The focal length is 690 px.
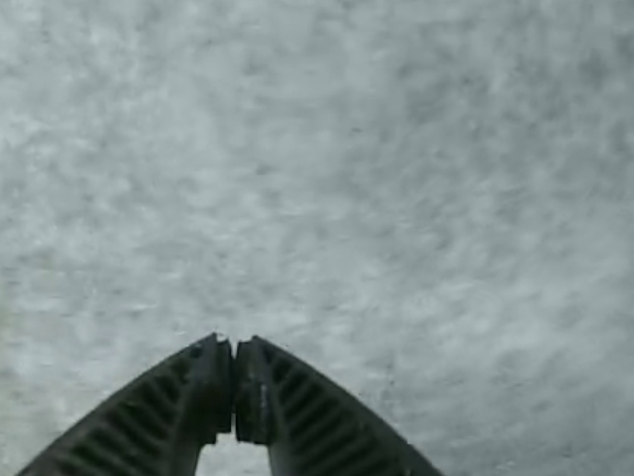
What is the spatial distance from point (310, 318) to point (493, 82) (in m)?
0.068

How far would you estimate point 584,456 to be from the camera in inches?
7.02

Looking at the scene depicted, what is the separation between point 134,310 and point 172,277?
0.043 feet

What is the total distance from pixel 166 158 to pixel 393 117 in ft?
0.174

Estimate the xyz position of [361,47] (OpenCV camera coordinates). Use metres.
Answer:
(0.010, -0.042, 0.156)

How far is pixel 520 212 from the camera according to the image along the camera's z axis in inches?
6.48

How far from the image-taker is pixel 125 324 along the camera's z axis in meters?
0.168

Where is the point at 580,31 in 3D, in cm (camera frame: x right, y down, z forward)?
(5.7, -4.5, 15.6)

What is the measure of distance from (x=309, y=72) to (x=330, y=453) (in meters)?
0.089

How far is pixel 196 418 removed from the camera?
11.2 centimetres

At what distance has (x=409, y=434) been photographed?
0.577 ft

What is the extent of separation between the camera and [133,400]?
10.6cm

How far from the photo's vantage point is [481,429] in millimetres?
176

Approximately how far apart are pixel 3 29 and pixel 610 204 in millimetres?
143

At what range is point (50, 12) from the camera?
15.3cm

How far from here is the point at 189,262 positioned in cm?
16.5

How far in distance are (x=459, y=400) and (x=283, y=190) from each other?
0.226 feet

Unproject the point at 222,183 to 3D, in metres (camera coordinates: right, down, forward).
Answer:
(-0.022, -0.013, 0.162)
